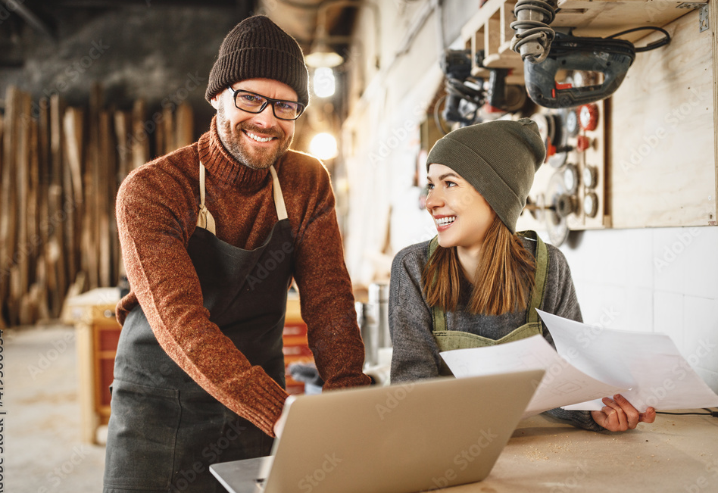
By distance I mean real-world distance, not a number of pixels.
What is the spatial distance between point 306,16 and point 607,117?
15.6 feet

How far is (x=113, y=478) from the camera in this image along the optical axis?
4.67ft

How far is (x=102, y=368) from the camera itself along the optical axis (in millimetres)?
3743

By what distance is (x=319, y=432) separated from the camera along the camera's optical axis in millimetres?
774

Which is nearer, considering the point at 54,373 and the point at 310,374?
the point at 310,374

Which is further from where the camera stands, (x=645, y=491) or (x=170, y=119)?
(x=170, y=119)

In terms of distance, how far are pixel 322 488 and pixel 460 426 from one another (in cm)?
23

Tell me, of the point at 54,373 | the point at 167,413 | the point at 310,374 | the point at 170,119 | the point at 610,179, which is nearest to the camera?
the point at 167,413

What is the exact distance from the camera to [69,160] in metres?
7.72

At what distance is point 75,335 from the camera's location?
6.83m

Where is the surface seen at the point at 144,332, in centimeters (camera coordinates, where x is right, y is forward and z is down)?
(-55, 148, 22)

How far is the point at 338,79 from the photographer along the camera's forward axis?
8714 mm

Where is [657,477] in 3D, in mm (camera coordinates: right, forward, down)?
(522, 1012, 405)

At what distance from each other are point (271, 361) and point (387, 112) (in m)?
4.12

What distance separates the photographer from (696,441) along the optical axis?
1.21 metres

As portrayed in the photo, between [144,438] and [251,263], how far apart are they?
0.51 metres

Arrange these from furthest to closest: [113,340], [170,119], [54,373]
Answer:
[170,119] → [54,373] → [113,340]

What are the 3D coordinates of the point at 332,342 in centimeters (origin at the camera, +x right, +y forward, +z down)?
(-7, 144, 24)

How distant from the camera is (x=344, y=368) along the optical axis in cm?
140

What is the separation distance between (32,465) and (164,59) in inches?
247

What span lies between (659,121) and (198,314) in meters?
1.38

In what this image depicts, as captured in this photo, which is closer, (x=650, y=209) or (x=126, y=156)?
(x=650, y=209)

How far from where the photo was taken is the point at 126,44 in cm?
813
